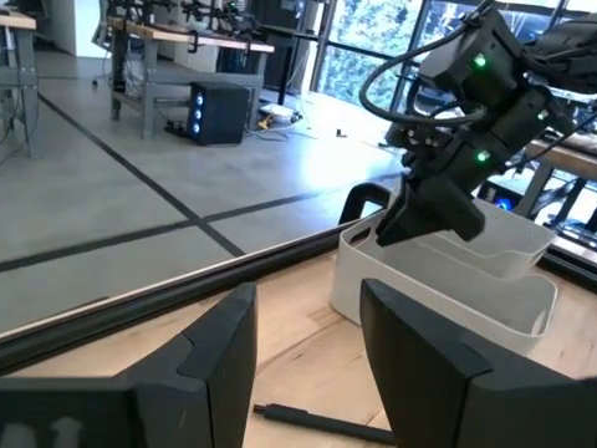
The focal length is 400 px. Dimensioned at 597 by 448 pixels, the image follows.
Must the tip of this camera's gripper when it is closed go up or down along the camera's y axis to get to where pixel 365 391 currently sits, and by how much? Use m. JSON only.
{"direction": "down", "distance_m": 0.122}

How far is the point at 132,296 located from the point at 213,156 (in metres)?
2.89

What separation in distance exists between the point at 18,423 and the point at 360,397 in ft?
1.10

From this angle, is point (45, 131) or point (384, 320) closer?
point (384, 320)

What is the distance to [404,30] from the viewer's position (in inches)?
169.07

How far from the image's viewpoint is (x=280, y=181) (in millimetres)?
2961

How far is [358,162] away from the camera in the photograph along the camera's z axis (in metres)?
3.74

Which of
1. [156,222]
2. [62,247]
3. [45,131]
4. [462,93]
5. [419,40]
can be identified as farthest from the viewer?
[419,40]

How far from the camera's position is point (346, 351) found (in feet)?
1.25

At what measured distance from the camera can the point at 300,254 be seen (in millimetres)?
500

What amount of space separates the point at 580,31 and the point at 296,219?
2.09 metres

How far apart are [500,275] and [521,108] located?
0.18 metres

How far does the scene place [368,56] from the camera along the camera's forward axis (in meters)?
4.60

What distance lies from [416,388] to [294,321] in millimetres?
335

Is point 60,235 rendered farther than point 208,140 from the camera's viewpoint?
No

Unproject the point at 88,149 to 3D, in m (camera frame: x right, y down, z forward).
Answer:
(-1.481, -0.524, 2.742)

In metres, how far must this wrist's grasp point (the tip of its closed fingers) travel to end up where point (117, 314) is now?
0.28

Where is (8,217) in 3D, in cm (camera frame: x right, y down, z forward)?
(-140.3, -3.4, 183.7)

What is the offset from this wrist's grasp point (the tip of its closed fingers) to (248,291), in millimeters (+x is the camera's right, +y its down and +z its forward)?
(-15, -4, -12)

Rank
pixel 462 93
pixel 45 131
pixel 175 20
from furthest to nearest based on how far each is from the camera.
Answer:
pixel 175 20 → pixel 45 131 → pixel 462 93

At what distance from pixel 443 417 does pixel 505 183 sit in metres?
2.52

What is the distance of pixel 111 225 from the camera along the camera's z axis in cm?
195.5

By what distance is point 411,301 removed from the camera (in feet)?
0.30

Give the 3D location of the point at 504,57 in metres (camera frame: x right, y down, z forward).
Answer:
(0.180, -0.146, 0.365)

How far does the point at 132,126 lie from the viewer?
3397 millimetres

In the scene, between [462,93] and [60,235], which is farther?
[60,235]

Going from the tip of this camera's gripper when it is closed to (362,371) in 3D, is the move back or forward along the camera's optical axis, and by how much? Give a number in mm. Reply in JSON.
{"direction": "forward", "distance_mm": 254}
